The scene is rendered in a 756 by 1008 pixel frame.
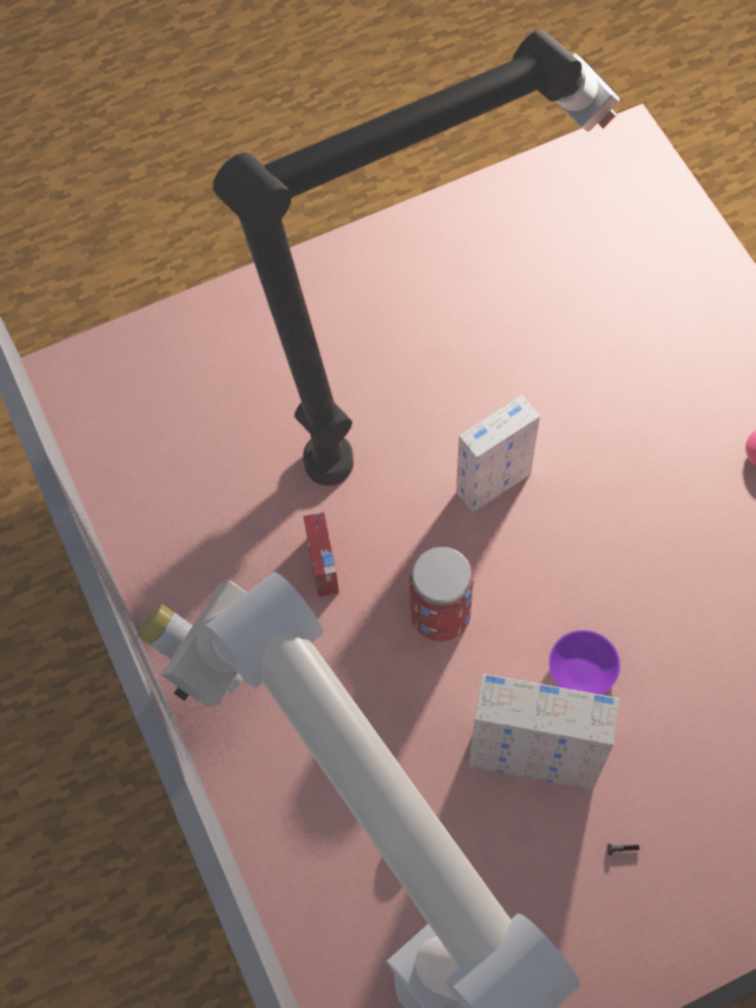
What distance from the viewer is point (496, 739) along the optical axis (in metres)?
1.70

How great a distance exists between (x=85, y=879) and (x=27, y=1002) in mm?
206

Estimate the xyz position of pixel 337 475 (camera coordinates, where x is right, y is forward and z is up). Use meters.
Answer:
(-0.055, 1.975, 0.038)

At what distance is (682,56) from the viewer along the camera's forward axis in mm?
3068

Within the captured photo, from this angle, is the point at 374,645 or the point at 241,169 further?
the point at 374,645

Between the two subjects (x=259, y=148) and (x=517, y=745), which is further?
(x=259, y=148)

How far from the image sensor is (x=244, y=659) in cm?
131.3

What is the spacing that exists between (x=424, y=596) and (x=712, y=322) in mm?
647

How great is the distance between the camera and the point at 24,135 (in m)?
3.03

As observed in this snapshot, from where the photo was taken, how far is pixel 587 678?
187.3 centimetres

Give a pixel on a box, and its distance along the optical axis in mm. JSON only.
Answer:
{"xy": [321, 554], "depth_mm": 1878}

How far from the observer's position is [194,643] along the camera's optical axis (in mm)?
1446

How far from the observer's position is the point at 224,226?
9.574 feet

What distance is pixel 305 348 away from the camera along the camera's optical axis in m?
1.67

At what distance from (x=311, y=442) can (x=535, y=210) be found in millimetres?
542

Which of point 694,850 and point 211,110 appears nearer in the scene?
point 694,850

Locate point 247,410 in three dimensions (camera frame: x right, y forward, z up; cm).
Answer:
(-18.4, 205.4, 13.1)

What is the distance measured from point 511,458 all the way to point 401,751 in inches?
15.96
